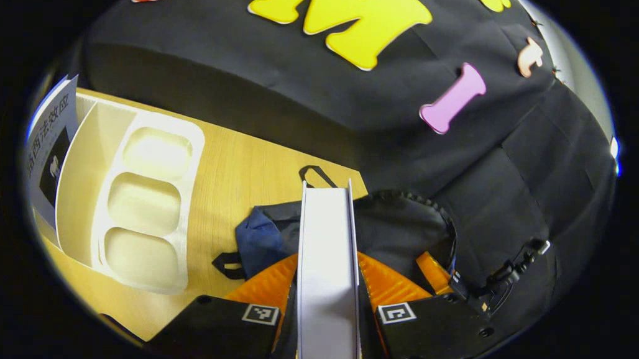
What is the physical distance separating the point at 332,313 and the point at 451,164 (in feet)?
2.407

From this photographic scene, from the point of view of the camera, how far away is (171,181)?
0.184m

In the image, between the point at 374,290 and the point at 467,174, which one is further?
the point at 467,174

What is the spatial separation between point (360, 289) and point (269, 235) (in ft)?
0.951

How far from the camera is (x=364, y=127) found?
1.876 feet

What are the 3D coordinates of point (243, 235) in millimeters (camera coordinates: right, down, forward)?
(-140, 118, 333)

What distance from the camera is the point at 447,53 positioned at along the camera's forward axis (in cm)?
34.2

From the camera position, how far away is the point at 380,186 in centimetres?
70.8

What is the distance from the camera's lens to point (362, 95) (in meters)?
0.477

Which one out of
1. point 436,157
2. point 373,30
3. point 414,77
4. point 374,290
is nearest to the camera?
point 374,290

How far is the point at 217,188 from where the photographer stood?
390 mm

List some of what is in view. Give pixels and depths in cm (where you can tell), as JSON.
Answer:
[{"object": "cream bookshelf", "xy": [138, 195]}, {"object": "wooden table", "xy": [244, 164], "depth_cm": 47.8}, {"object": "book", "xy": [326, 227], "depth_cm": 12.9}]

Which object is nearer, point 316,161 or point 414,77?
point 414,77

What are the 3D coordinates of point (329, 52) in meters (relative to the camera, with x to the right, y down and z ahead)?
(0.018, -0.330, 0.364)

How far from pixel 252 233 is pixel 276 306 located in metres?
0.292

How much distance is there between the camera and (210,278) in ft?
0.878

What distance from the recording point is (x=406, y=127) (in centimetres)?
56.1

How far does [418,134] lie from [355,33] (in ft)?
1.337
